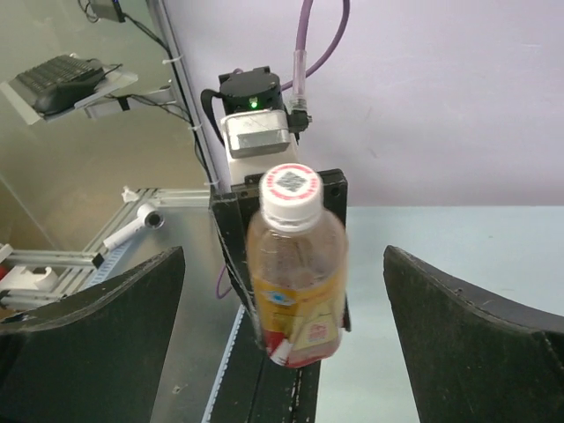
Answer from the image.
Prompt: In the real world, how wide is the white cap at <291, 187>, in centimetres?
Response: About 2.9 cm

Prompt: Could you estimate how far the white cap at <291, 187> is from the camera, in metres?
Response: About 0.164 m

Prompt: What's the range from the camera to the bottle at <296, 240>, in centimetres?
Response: About 17.7 cm

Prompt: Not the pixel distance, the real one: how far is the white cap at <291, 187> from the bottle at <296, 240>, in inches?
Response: About 1.2 in

